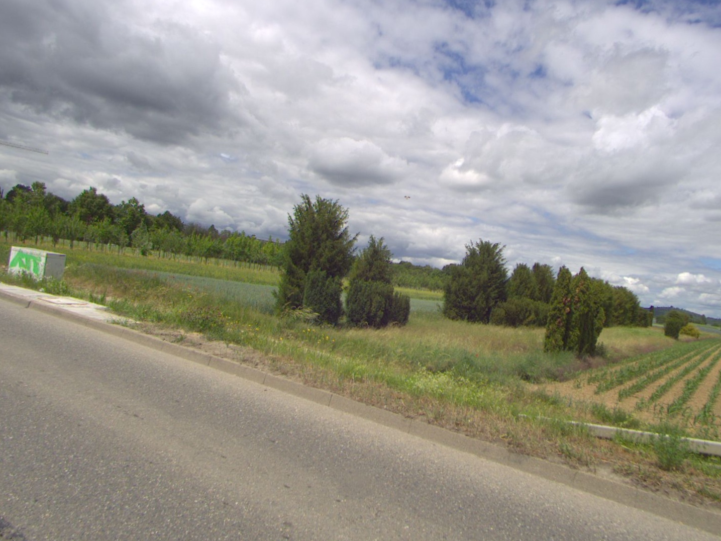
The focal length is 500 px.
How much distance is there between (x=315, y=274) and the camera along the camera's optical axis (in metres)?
19.3

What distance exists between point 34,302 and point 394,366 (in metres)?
8.45

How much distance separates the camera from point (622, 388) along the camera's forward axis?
56.8 feet

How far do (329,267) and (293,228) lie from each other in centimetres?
239

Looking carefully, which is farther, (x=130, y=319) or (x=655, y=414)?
(x=655, y=414)

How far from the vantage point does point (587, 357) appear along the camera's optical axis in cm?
2334

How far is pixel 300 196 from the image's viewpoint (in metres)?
20.8

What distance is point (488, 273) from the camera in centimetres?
3260

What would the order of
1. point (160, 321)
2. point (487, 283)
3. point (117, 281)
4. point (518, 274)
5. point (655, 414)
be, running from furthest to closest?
point (518, 274) → point (487, 283) → point (117, 281) → point (655, 414) → point (160, 321)

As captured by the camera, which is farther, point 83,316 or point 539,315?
point 539,315

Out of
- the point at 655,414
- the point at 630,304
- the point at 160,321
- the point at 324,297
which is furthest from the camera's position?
the point at 630,304

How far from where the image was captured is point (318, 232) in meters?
21.2

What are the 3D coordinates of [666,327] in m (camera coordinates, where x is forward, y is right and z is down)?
(56.67, 36.61, 6.53)

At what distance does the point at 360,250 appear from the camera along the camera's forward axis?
24.5 m

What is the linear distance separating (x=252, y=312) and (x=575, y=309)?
1378 centimetres

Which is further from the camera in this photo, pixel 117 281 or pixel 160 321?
pixel 117 281

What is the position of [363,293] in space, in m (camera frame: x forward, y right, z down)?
(20.82, 0.15, 0.94)

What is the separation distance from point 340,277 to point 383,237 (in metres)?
3.58

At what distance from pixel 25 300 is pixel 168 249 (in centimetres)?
6193

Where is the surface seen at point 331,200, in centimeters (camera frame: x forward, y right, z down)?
(2204, -123, -296)

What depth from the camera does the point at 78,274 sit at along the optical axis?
81.0ft

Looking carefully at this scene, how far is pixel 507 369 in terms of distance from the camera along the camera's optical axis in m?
14.5

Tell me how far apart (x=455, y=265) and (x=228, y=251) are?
181ft
